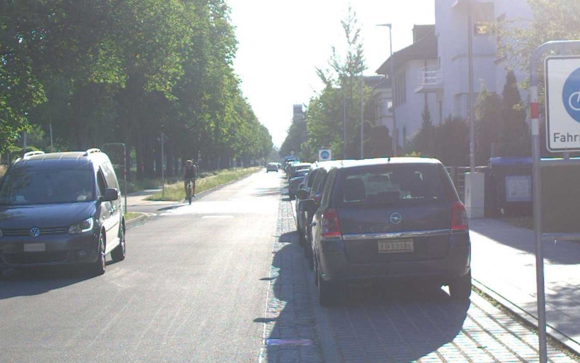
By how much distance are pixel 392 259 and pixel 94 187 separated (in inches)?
352

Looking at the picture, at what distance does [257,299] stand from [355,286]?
1.61 m

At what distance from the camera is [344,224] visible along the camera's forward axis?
54.3 feet

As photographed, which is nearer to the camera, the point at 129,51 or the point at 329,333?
the point at 329,333

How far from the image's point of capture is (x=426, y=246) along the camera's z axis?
16.4 metres

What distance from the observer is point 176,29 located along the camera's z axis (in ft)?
156

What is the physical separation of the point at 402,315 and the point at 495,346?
2869 millimetres

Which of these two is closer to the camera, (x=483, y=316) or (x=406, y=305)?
(x=483, y=316)

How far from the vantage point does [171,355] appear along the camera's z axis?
512 inches

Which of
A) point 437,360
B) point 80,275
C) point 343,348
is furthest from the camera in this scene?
point 80,275

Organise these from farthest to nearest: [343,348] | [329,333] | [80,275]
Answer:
[80,275] → [329,333] → [343,348]

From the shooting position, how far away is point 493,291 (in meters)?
17.7

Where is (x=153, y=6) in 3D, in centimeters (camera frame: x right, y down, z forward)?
(-414, -527, 4606)

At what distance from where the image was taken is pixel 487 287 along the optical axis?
59.5ft

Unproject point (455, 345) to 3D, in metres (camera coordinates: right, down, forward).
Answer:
(1.44, 1.41, 13.17)

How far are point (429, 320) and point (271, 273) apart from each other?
23.0 ft

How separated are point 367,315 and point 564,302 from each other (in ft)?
6.77

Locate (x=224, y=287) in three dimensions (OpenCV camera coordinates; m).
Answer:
(-0.85, 1.37, 19.68)

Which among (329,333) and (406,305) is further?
(406,305)

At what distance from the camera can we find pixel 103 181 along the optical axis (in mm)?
24478

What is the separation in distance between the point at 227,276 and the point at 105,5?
2550cm

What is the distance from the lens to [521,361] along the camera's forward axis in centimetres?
1197

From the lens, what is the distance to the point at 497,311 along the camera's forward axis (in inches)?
623
